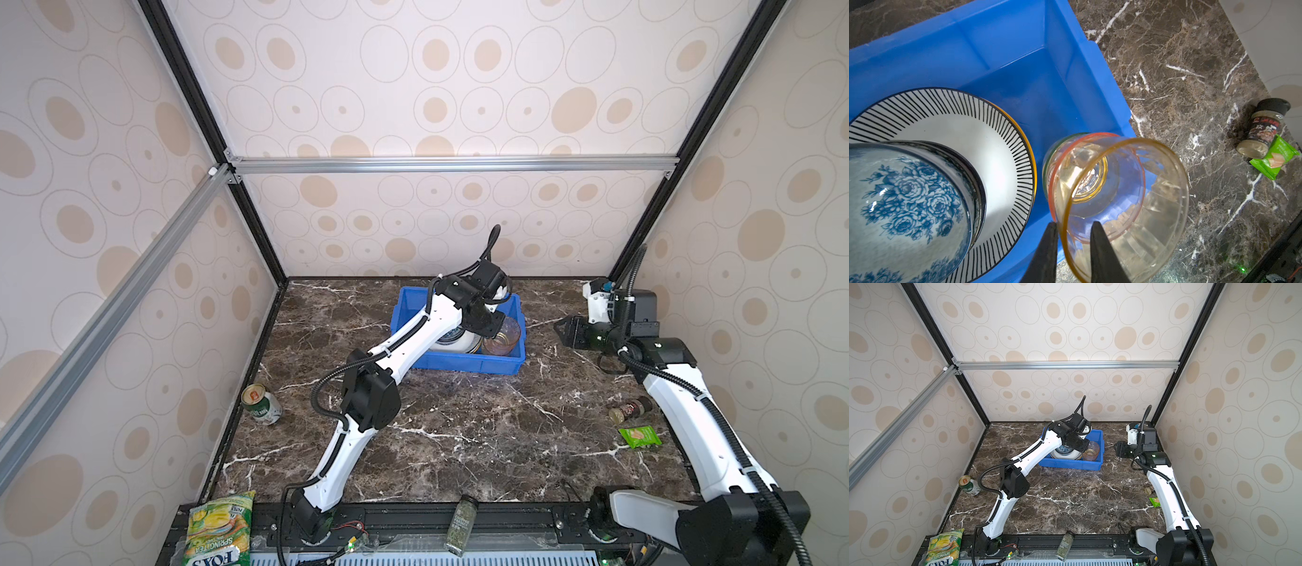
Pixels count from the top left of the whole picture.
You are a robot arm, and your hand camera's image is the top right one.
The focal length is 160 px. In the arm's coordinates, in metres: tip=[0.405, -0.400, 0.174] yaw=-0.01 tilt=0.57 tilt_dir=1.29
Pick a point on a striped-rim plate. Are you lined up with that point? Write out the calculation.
Striped-rim plate: at (995, 146)
Spot straight below the gripper: (1054, 185)
Offset right in the image ~ -0.078 m
Offset up in the image ~ 0.054 m
Image right, in the arm's axes = (cos(yaw), sin(yaw)) = (cos(-0.01), sin(-0.01)) = (1.000, -0.010)
Image up, in the arm's axes = (-sin(yaw), cos(yaw)) = (0.010, 1.000)
Move = offset right * image right + offset up * image up = -0.078 * (1.000, -0.010) + 0.054 * (0.010, 1.000) = (-0.077, 0.055) m
Target = tip + move = (0.405, -0.400) + (-0.077, 0.055) = (0.328, -0.345) m
Length of the move = sqrt((-0.077)**2 + 0.055**2) = 0.095 m
Lined up (within 0.02 m)? 0.095 >= 0.02, so no
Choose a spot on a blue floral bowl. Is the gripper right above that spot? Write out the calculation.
Blue floral bowl: at (911, 201)
Spot straight below the gripper: (1054, 185)
Offset right in the image ~ -0.145 m
Offset up in the image ~ 0.003 m
Image right, in the arm's axes = (cos(yaw), sin(yaw)) = (cos(-0.01), sin(-0.01)) = (1.000, -0.010)
Image up, in the arm's axes = (-sin(yaw), cos(yaw)) = (0.010, 1.000)
Move = offset right * image right + offset up * image up = -0.145 * (1.000, -0.010) + 0.003 * (0.010, 1.000) = (-0.145, 0.004) m
Target = tip + move = (0.405, -0.400) + (-0.145, 0.004) = (0.260, -0.396) m
Length of the move = sqrt((-0.145)**2 + 0.004**2) = 0.145 m
Lined up (within 0.02 m)? 0.145 >= 0.02, so no
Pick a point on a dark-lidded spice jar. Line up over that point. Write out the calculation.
Dark-lidded spice jar: at (1261, 127)
Spot straight below the gripper: (1054, 185)
Offset right in the image ~ 0.369 m
Offset up in the image ~ 0.090 m
Image right, in the arm's axes = (cos(yaw), sin(yaw)) = (cos(-0.01), sin(-0.01)) = (1.000, -0.010)
Image up, in the arm's axes = (-sin(yaw), cos(yaw)) = (0.010, 1.000)
Move = offset right * image right + offset up * image up = 0.369 * (1.000, -0.010) + 0.090 * (0.010, 1.000) = (0.370, 0.086) m
Target = tip + move = (0.405, -0.400) + (0.370, 0.086) = (0.775, -0.314) m
Length of the move = sqrt(0.370**2 + 0.086**2) = 0.380 m
Lined up already (within 0.02 m)? 0.380 >= 0.02, so no
